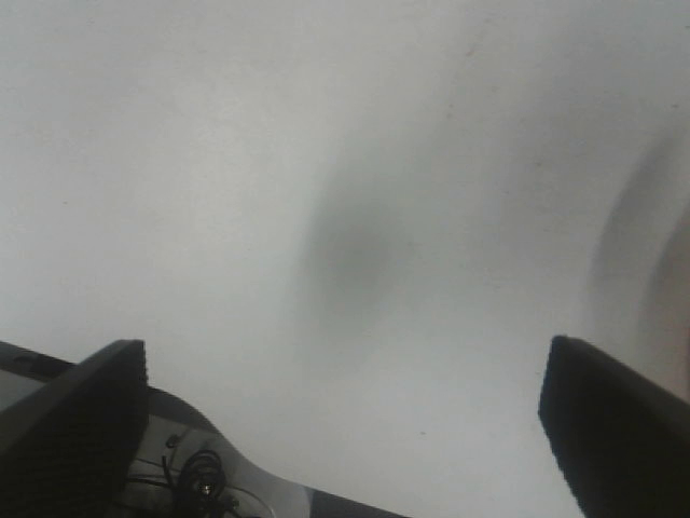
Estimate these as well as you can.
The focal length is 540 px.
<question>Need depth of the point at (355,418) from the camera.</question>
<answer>approximately 199 mm</answer>
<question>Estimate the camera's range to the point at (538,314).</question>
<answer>approximately 188 mm</answer>
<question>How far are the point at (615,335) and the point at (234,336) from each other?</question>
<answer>approximately 134 mm</answer>
